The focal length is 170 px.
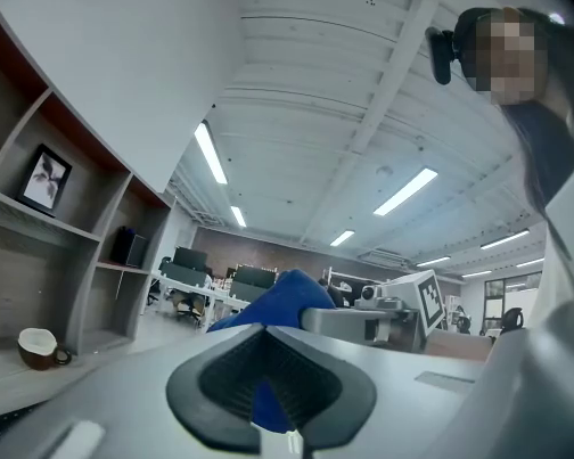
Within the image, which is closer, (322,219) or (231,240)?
(322,219)

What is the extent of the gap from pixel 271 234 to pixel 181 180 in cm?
297.4

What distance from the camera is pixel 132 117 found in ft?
1.413

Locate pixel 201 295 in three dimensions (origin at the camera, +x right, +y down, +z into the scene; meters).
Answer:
(-1.521, 1.179, 2.682)

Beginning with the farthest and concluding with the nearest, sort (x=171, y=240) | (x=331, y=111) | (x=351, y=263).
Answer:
(x=351, y=263) > (x=171, y=240) > (x=331, y=111)

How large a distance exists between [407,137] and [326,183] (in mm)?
1457

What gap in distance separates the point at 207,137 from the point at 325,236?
4029 mm

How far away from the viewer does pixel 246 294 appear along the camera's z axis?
8.031ft

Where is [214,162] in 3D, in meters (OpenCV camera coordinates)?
(-0.980, -0.953, 2.185)

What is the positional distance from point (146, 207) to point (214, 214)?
4.384 m

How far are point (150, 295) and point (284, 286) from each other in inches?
166.56

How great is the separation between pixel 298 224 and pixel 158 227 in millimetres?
4221

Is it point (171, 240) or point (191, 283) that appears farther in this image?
point (171, 240)

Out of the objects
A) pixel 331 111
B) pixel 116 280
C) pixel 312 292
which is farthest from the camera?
pixel 331 111

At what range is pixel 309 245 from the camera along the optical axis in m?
5.264

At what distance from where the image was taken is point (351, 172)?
8.456 ft

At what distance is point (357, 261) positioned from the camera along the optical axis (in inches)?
209.97

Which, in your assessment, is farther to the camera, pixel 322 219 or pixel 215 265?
pixel 215 265

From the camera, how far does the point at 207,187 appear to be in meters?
3.664

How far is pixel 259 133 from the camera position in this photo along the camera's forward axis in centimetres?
220.7

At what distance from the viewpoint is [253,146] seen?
7.984 feet

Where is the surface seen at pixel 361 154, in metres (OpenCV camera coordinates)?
(0.916, -0.916, 1.976)

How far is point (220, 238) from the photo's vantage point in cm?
506.2
